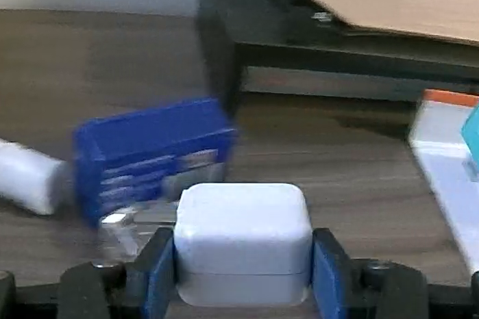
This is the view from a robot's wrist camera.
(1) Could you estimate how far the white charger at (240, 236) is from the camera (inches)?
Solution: That's 5.2 in.
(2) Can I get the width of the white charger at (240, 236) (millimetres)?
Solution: About 36 mm, judging by the image.
